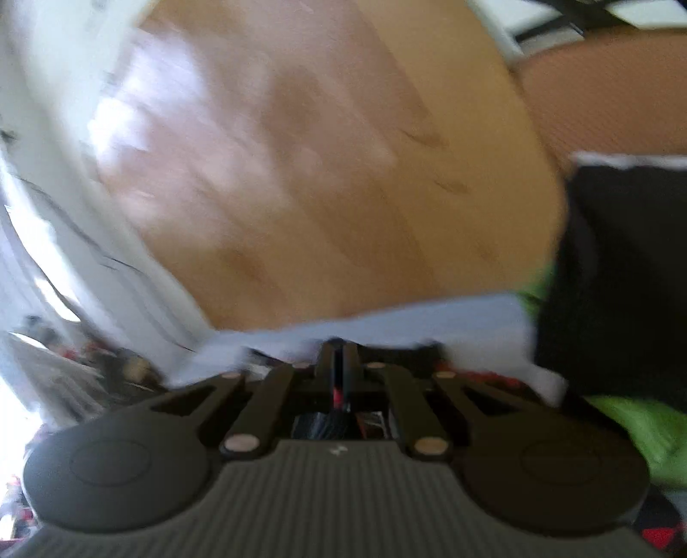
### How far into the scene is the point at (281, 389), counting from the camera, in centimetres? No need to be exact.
8 cm.

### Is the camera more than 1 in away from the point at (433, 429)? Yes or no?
Yes.

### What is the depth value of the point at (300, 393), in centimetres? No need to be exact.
9 cm.

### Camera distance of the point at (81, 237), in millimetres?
696 mm.

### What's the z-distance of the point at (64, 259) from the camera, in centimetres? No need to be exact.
67 cm.

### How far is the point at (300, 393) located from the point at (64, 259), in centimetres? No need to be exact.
98 cm.

